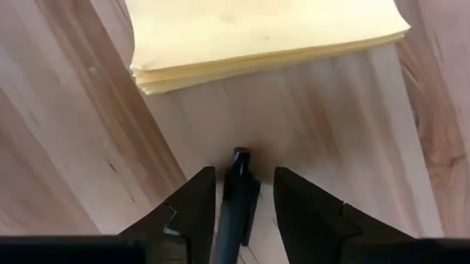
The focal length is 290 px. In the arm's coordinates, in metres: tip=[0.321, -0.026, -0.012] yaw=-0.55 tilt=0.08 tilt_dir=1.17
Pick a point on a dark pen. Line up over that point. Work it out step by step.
Dark pen: at (238, 202)
Where the gripper would land: (250, 181)
Gap right in the picture ≈ -0.005 m
Gap up in the picture ≈ -0.008 m
Picture right, in the arm's axes = (cos(yaw), sin(yaw)) = (cos(-0.55), sin(-0.55)) = (0.853, -0.523)
Picture up, in the arm's axes = (-sin(yaw), cos(yaw)) = (0.523, 0.853)
Move = gap right × picture right + gap up × picture up = -0.005 × (0.853, -0.523) + (-0.008) × (0.523, 0.853) = (-0.008, -0.004) m
Target = tip + move = (0.321, -0.026) + (-0.008, -0.004) = (0.313, -0.030) m
Distance to move = √((-0.008)² + (-0.004)²) = 0.009 m
Lined up already (within 0.02 m)? 0.009 < 0.02, so yes
